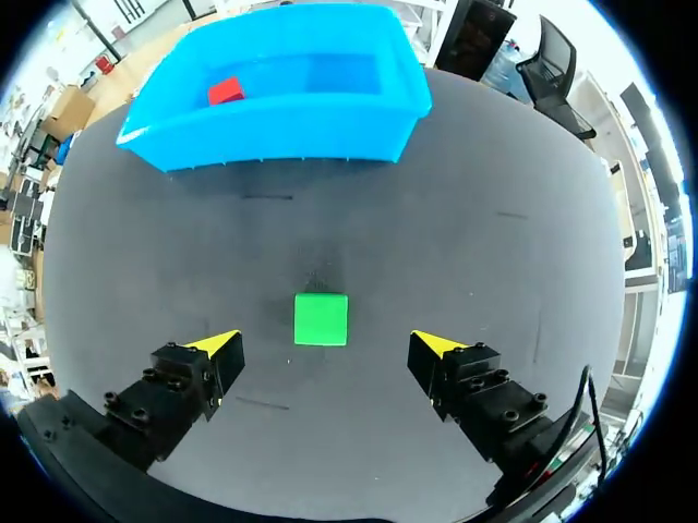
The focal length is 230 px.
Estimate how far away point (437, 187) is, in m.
0.16
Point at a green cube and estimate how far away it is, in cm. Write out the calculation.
Pixel: (321, 313)
Edges: (295, 319), (347, 319)
Apparent span = 347 - 295 = 52 px
Real span ≈ 2.8 cm
Distance = focal length · real span / apparent span = 230 · 2.8 / 52 = 12.4 cm
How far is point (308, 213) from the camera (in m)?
0.16
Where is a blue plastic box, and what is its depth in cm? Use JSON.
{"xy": [331, 75], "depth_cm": 17.4}
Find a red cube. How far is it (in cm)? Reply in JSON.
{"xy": [226, 92], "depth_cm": 14.1}
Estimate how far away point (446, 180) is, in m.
0.16
